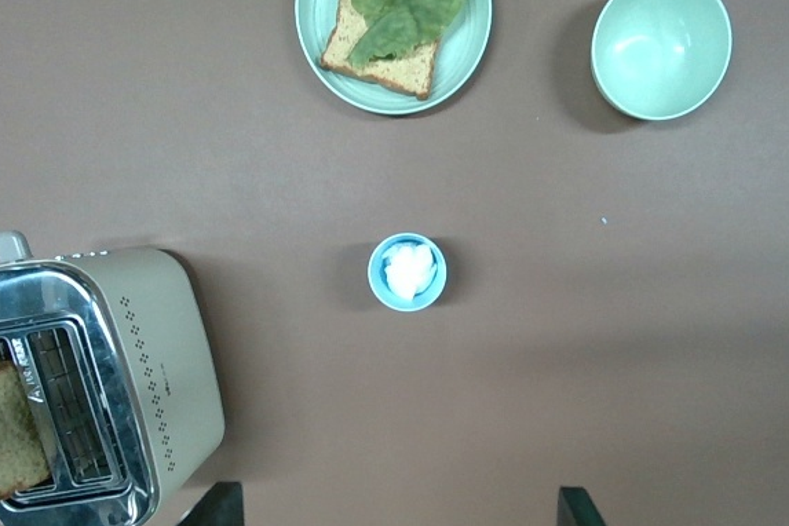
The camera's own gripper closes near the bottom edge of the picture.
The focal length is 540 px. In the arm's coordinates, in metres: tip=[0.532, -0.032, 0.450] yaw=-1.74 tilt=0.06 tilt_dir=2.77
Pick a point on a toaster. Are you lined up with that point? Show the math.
Toaster: pixel (98, 329)
Going straight down, the gripper lands at: (430, 311)
Error right in the image ~ -0.271 m
Error up in the image ~ 0.016 m (measured parallel to the ground, though from here the point appears below the landing spot)
Image right, in the arm's axes = (cos(yaw), sin(yaw)) = (cos(-1.74), sin(-1.74)) = (-0.168, -0.986)
Image up, in the arm's axes = (-sin(yaw), cos(yaw)) = (0.986, -0.168)
Move = error right * image right + error up * image up = -0.271 * (-0.168, -0.986) + 0.016 * (0.986, -0.168) = (0.061, 0.265) m
New position = tip + move = (0.532, -0.032) + (0.061, 0.265) = (0.593, 0.233) m
Distance to move = sqrt(0.061**2 + 0.265**2) = 0.272 m
Lined up (within 0.02 m)? 0.272 >= 0.02, so no
